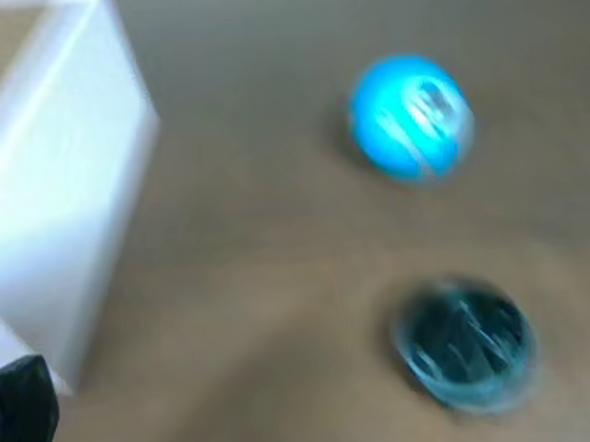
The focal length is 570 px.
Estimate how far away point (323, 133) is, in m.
0.35
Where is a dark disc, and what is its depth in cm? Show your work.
Position in the image: (468, 339)
Endpoints: (421, 292), (516, 399)
Size in pixels = √((516 - 421)² + (399 - 292)²) = 143 px
Actual size ≈ 5.4 cm
Distance from the camera = focal length × actual size / size in pixels = 570 × 5.4 / 143 = 21.5 cm
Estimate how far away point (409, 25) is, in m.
0.42
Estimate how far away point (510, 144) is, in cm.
32.7
